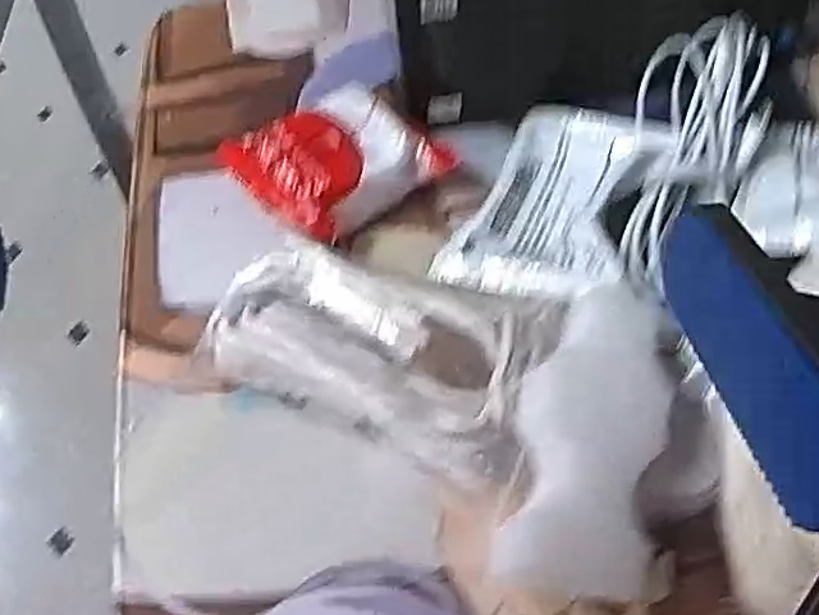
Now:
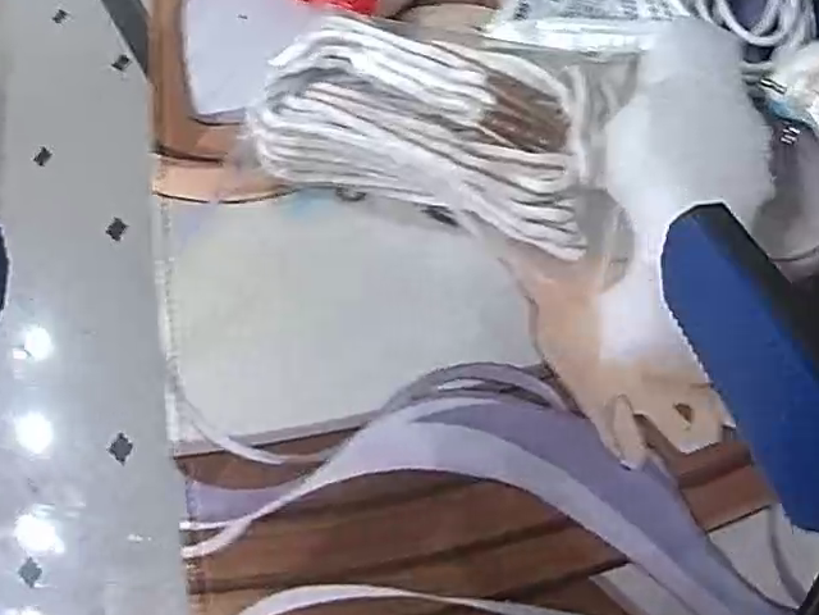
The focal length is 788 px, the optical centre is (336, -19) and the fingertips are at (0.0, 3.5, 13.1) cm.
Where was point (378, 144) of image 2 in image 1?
[318, 370]
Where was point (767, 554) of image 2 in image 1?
out of view
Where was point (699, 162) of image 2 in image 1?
[600, 421]
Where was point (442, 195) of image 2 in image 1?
[372, 415]
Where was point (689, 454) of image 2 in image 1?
out of view
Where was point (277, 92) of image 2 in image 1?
[234, 308]
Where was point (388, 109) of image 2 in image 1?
[332, 337]
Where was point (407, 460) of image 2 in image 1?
out of view
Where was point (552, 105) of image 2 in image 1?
[478, 350]
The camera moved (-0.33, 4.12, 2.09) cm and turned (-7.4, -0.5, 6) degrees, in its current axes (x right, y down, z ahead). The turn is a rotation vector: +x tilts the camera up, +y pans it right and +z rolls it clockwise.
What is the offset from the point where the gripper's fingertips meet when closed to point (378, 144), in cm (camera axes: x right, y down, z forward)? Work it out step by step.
Match in image 1: (318, 370)
Lens distortion: too large to triangulate
Depth by eye ≈ 18.9 cm
Right of the camera = (x − centre x) × depth / focal length = (378 − 336) × 18.9 / 788 = 1.0 cm
Down from the camera = (y − centre y) × depth / focal length = (144 − (-19)) × 18.9 / 788 = 3.9 cm
Offset = (right, down, depth) − fingertips = (1.0, 3.9, 18.9) − (0.0, 3.5, 13.1) = (1.0, 0.4, 5.8) cm
If I closed now, would that point be between the fingertips? no
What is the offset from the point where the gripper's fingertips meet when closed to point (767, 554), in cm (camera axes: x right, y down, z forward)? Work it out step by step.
Match in image 1: out of view, so can't triangulate
Depth by eye ≈ 11.4 cm
Right of the camera ≈ 9.1 cm
Down from the camera ≈ 12.1 cm
Offset = (right, down, depth) − fingertips = (9.1, 12.1, 11.4) − (0.0, 3.5, 13.1) = (9.1, 8.6, -1.7) cm
If I closed now, would that point be between the fingertips? no
